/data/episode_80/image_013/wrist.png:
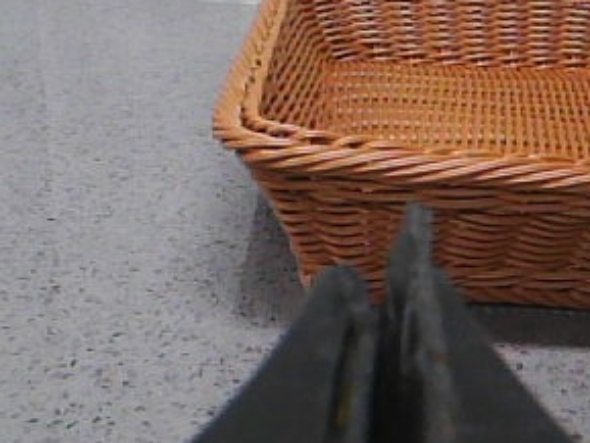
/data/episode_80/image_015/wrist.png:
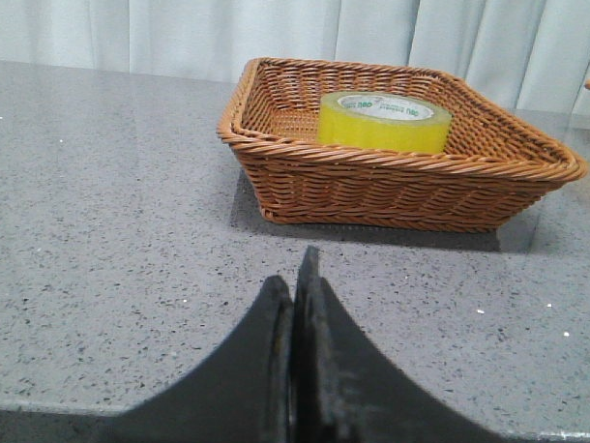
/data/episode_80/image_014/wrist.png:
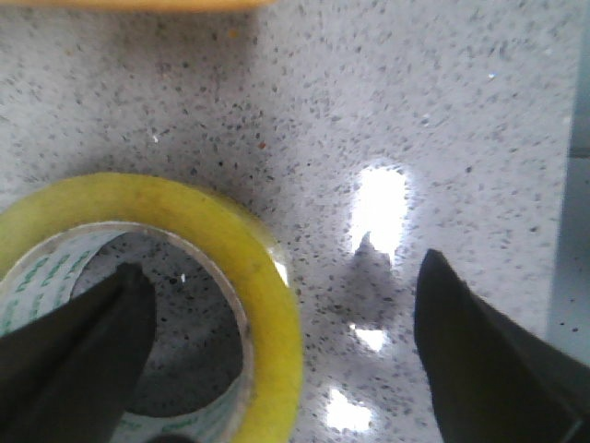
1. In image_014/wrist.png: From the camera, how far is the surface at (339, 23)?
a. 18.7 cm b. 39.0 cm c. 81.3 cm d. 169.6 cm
a. 18.7 cm
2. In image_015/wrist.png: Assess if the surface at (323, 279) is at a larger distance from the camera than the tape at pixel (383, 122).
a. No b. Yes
a. No
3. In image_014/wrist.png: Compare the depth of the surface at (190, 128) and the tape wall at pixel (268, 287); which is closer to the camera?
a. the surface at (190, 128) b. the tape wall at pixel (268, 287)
b. the tape wall at pixel (268, 287)
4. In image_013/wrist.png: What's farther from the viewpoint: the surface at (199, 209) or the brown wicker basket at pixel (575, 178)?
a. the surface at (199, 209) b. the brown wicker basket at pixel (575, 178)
a. the surface at (199, 209)
